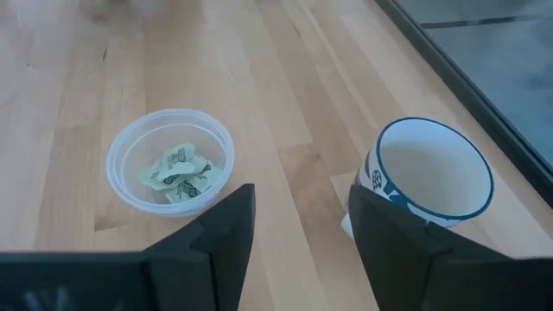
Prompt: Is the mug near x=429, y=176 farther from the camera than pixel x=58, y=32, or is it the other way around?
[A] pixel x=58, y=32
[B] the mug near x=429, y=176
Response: A

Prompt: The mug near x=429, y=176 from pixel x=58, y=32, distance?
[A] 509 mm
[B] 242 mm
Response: A

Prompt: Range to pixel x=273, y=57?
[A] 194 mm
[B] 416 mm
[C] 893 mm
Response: B

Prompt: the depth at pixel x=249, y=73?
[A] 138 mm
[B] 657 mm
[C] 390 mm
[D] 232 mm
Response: C

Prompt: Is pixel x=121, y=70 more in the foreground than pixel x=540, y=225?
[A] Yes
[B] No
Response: B

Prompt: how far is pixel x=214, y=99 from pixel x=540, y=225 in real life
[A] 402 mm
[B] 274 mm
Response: A

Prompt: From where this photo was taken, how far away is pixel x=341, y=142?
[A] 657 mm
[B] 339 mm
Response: B

